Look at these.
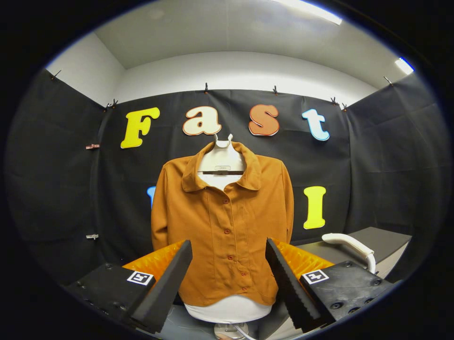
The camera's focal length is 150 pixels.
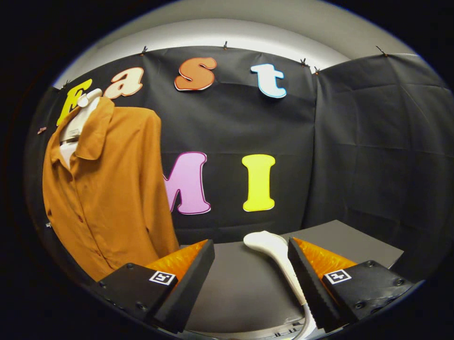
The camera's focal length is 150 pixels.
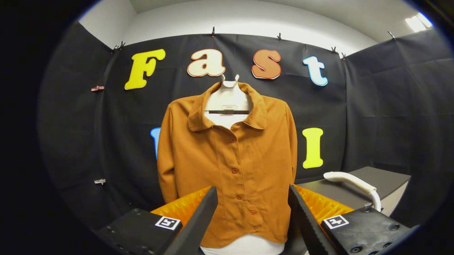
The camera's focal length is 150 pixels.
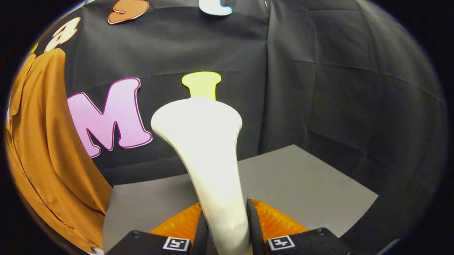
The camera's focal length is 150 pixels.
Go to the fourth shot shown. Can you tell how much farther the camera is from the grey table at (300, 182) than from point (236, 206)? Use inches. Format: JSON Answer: {"estimate_in": 6.9}
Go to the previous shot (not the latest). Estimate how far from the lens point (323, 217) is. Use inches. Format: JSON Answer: {"estimate_in": 2.6}
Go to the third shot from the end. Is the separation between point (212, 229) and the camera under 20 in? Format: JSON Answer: {"estimate": false}
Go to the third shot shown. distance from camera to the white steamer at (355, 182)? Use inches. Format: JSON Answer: {"estimate_in": 13.2}
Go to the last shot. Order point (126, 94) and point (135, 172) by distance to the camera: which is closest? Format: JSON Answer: {"estimate": "point (126, 94)"}
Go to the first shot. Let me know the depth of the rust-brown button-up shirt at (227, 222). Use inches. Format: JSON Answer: {"estimate_in": 15.6}
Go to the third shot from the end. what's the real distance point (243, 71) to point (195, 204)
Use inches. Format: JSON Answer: {"estimate_in": 32.8}
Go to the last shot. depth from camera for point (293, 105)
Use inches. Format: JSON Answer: {"estimate_in": 31.9}
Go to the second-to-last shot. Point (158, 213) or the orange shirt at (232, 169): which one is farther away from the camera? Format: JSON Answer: {"estimate": "orange shirt at (232, 169)"}
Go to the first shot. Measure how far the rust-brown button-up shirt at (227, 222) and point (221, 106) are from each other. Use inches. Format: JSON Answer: {"estimate_in": 33.1}
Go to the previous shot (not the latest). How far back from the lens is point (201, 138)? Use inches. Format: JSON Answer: {"estimate_in": 16.2}
